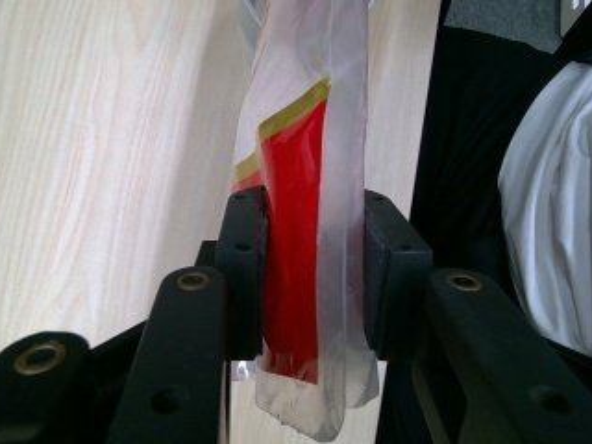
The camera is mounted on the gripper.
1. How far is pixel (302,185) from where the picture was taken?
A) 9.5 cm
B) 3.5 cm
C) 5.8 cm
A
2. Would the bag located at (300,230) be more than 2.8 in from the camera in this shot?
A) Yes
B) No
A
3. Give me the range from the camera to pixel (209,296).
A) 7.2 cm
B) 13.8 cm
A
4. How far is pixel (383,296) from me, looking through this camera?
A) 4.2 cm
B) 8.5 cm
B
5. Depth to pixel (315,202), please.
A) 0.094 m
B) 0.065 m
A
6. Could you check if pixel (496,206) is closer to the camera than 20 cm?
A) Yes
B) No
B
